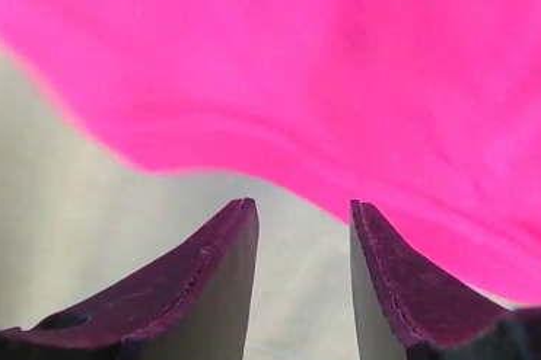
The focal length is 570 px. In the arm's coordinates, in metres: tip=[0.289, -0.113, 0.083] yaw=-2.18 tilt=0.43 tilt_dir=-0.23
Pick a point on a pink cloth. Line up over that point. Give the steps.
Pink cloth: pixel (486, 15)
Going straight down, the gripper lands at: (338, 105)
Gap right in the image ≈ 0.049 m
Gap up in the image ≈ 0.035 m
Image right, in the arm's axes = (cos(yaw), sin(yaw)) = (cos(-2.18), sin(-2.18)) = (-0.572, -0.820)
Image up, in the arm's axes = (-sin(yaw), cos(yaw)) = (0.820, -0.572)
Move = gap right × image right + gap up × image up = 0.049 × (-0.572, -0.820) + 0.035 × (0.820, -0.572) = (0.001, -0.060) m
Target = tip + move = (0.289, -0.113) + (0.001, -0.060) = (0.290, -0.173) m
Distance to move = √(0.001² + (-0.060)²) = 0.060 m
Lined up already (within 0.02 m)? 0.060 ≥ 0.02, so no
